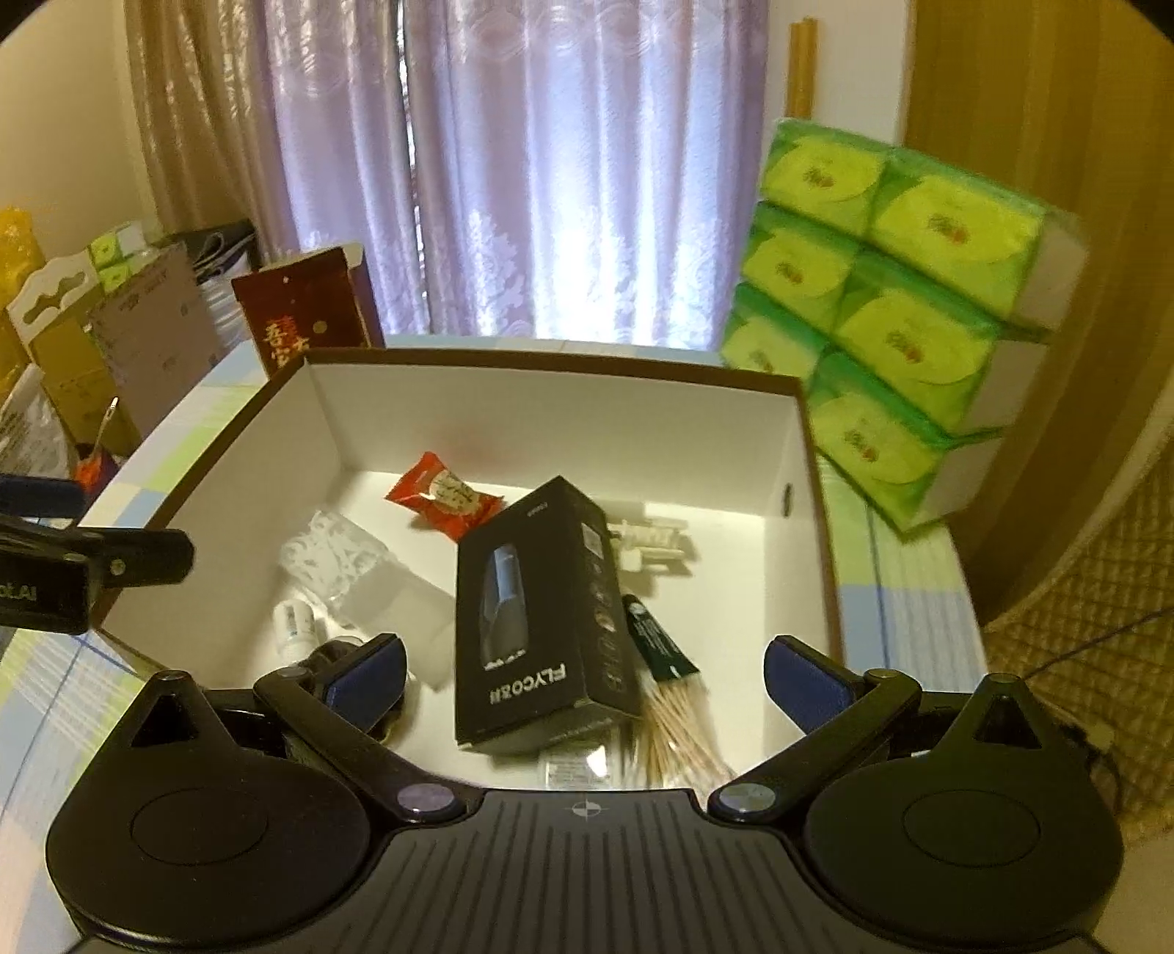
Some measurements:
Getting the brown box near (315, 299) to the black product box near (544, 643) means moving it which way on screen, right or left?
right
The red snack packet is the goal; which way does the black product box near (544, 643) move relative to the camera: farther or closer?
farther
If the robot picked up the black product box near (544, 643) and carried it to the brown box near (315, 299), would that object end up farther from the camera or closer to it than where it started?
farther
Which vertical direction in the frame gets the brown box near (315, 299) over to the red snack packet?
down
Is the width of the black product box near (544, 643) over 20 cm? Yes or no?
no
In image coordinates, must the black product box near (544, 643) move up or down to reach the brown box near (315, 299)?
up
